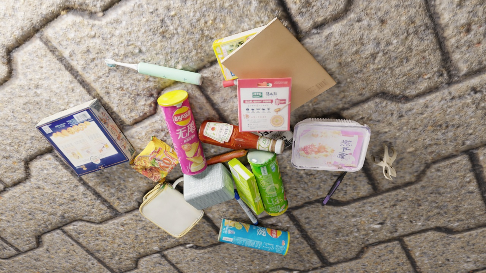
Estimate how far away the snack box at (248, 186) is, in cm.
92.3
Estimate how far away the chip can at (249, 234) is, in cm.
106.1
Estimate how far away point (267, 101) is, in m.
0.732
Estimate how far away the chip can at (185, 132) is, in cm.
85.6
